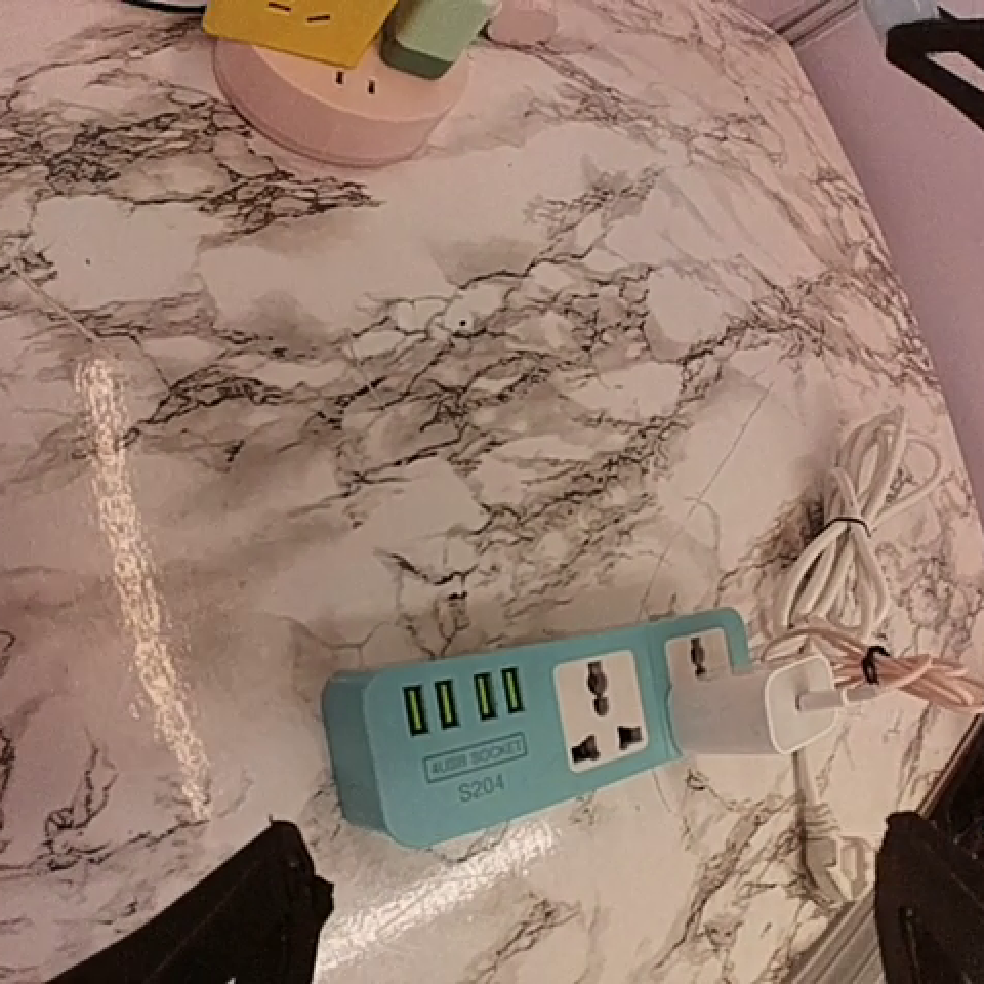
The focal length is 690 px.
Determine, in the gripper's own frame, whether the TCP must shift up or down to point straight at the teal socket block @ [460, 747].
In the gripper's frame, pointing straight at the teal socket block @ [460, 747] requires the gripper to move down.

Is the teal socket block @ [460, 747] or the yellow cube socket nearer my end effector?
For the teal socket block @ [460, 747] versus the yellow cube socket, the item nearer the tool tip is the teal socket block.

